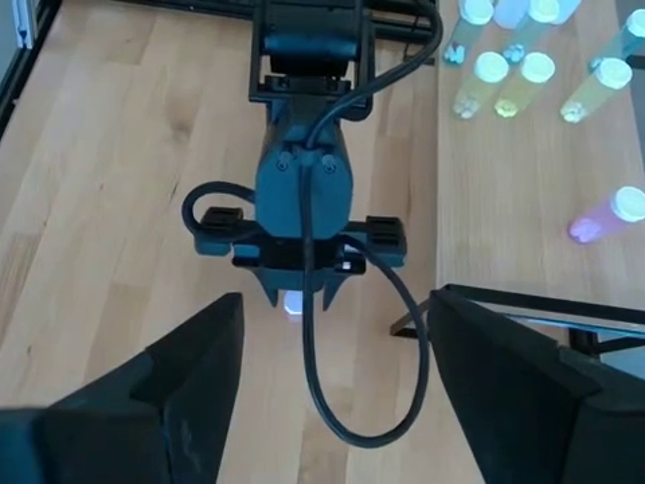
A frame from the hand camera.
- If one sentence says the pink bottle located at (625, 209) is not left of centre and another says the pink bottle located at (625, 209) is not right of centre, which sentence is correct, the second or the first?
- the first
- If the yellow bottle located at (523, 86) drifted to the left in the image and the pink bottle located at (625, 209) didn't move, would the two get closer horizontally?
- no
